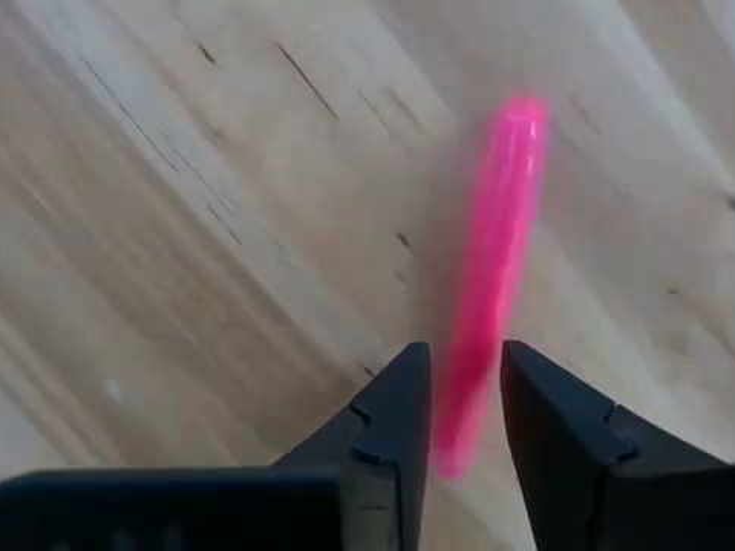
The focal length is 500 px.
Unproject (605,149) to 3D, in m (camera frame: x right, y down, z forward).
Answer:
(0.056, -0.030, 0.111)

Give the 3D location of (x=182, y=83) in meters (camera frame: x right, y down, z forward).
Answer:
(-0.039, -0.042, 0.112)

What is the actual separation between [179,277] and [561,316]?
0.296 feet

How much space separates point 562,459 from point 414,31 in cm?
9.1

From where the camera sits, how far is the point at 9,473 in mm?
127

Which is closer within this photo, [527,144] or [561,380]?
[561,380]

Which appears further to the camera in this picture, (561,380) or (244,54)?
(244,54)

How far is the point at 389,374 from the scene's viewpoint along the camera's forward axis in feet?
0.284

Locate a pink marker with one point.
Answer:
(490, 247)

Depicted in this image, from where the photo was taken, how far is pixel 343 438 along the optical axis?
0.212 ft

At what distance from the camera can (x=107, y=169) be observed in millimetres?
115

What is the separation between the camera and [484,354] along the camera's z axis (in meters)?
0.115

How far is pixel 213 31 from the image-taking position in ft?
0.360

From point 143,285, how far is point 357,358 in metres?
0.052

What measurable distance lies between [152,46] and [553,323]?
0.110 metres

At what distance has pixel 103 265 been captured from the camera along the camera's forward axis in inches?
4.65

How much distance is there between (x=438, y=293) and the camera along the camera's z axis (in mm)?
117
